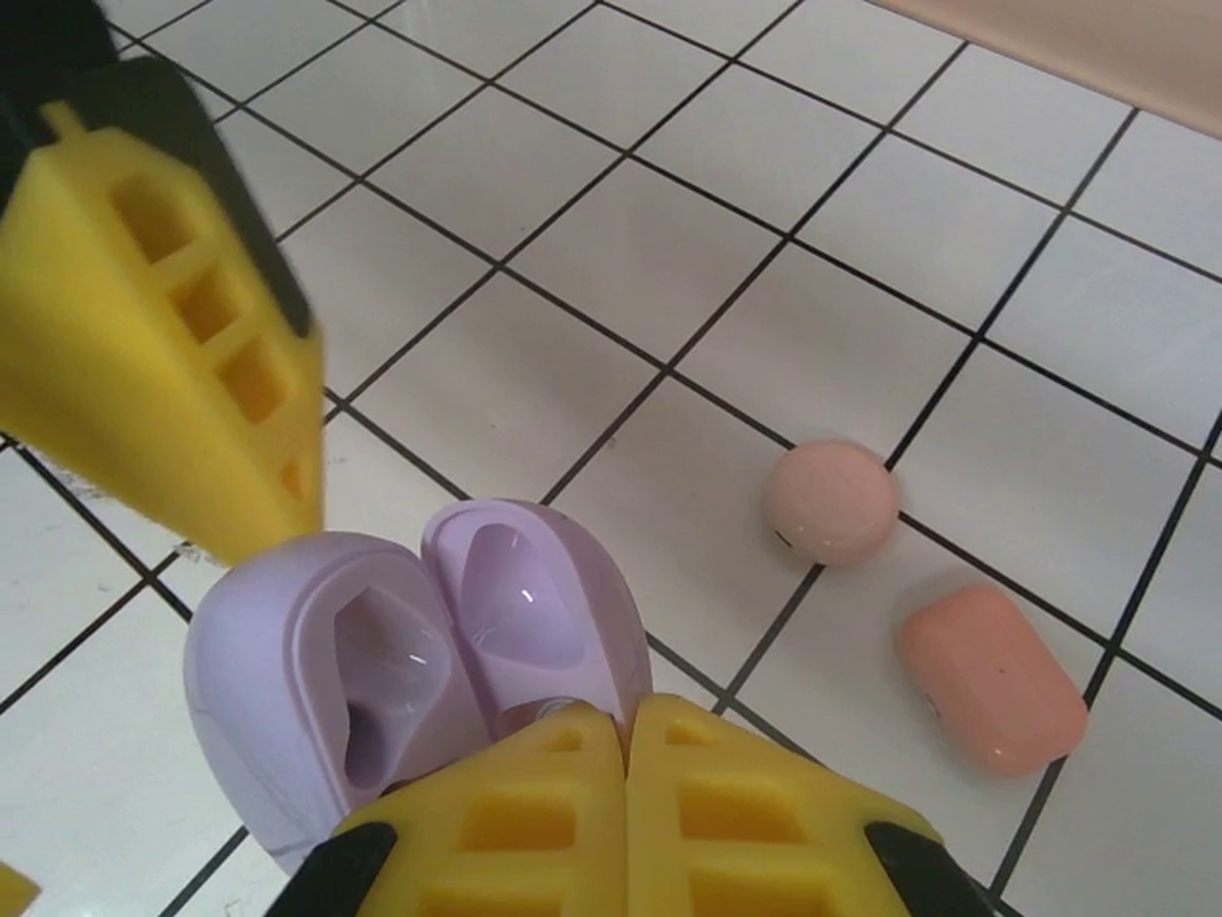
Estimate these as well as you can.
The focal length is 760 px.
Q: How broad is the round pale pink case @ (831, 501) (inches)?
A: 1.9 inches
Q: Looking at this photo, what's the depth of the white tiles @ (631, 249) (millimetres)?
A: 366 millimetres
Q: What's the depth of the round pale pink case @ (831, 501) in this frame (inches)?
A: 10.9 inches
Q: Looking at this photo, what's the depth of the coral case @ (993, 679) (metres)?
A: 0.244 metres
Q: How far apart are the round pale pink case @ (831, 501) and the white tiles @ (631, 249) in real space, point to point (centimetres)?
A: 16.4 centimetres
